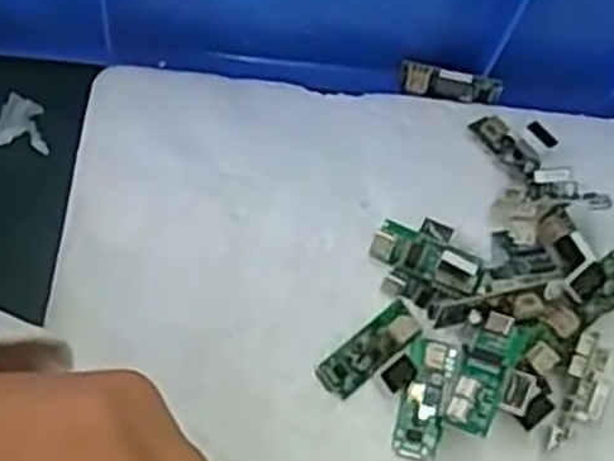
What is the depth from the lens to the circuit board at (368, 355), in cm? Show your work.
Edges: (325, 390), (413, 314)
Actual size parallel to the image plane ≈ 3.9 cm
Size in pixels = √((413 − 325)² + (390 − 314)²) = 116 px
Focal length ≈ 980 px
Depth = focal length × actual size ÷ size in pixels = 980 × 3.9 ÷ 116 = 32.9 cm
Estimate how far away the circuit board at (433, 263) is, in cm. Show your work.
Edges: (369, 252), (483, 264)
Actual size parallel to the image plane ≈ 4.0 cm
Size in pixels = √((483 − 369)² + (264 − 252)²) = 115 px
Depth = focal length × actual size ÷ size in pixels = 980 × 4.0 ÷ 115 = 34.1 cm
